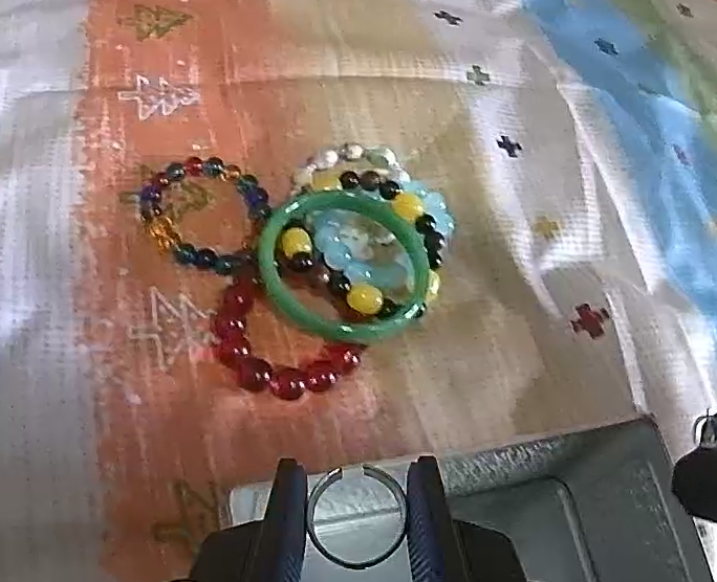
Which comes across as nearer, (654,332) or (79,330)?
(79,330)

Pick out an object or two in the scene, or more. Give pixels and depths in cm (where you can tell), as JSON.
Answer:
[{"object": "grey metal tin", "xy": [586, 524], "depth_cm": 22.3}, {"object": "red bead bracelet", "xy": [277, 357]}, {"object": "green bangle", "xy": [350, 263]}, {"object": "thin silver ring", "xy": [357, 521]}]

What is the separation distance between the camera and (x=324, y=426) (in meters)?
0.243

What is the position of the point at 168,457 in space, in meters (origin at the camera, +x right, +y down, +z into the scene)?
(-0.069, 0.060, 0.221)

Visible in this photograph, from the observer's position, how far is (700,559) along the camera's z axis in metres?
0.169

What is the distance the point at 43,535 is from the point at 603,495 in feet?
0.654

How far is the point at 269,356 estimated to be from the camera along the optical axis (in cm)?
25.3

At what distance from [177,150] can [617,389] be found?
0.238 m

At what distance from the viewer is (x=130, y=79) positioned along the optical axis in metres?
0.318

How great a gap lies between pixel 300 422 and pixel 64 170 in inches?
6.31

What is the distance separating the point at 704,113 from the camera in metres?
0.446

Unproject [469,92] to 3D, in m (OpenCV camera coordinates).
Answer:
(0.066, -0.119, 0.370)

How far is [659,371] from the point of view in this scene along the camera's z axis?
286 mm

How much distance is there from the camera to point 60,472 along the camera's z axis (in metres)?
0.204

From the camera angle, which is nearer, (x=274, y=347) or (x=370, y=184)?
(x=274, y=347)

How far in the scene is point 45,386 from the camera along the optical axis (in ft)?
0.720

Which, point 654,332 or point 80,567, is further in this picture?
point 654,332

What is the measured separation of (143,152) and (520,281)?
193mm
